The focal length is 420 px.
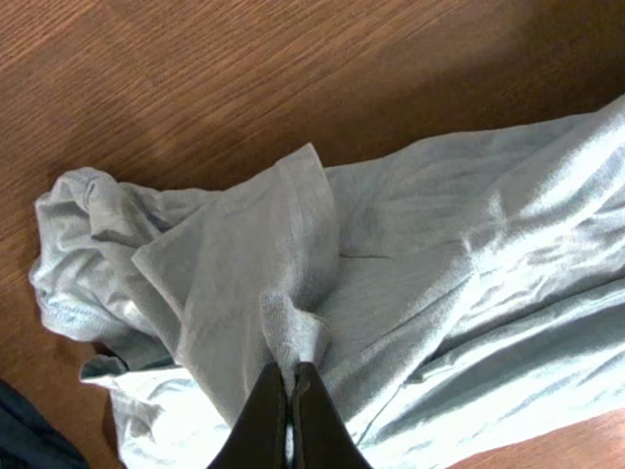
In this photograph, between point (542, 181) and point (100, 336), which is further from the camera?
point (100, 336)

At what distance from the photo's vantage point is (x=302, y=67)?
23.7 cm

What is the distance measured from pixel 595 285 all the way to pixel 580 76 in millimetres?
130

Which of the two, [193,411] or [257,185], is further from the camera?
[193,411]

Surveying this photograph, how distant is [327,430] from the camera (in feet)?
0.211

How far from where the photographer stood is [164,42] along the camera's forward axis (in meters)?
0.230

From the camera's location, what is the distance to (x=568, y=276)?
0.273 metres

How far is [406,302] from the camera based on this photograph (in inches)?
8.57

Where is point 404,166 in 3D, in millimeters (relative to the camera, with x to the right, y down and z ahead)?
(52, -39, 243)

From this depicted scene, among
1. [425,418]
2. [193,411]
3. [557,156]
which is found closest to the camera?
[557,156]

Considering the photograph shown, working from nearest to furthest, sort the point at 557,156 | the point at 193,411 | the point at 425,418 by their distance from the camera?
1. the point at 557,156
2. the point at 193,411
3. the point at 425,418

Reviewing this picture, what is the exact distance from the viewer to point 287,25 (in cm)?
23.1

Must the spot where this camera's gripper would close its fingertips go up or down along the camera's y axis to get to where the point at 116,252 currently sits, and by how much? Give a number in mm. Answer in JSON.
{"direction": "up", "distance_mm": 24}

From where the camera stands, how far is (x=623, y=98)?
226 mm

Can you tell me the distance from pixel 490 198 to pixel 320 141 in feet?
0.325

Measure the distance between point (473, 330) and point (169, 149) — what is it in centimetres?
22.3

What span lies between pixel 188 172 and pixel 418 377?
194mm

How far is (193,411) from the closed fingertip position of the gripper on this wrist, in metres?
0.195

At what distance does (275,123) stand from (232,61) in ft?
0.134

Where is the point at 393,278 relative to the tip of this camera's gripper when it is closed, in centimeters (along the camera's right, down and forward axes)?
(4.8, -1.0, 13.5)

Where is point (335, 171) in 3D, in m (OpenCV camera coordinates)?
(0.013, -0.036, 0.245)

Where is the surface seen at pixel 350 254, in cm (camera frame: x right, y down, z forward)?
(2.2, 1.2, 24.6)

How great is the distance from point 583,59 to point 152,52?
242mm

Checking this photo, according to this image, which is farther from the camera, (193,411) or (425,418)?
(425,418)

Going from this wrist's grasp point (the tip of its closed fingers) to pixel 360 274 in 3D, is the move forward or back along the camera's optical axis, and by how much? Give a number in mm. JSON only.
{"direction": "forward", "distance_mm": 141}

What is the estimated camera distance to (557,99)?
0.813 ft

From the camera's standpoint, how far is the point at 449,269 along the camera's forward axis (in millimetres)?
227
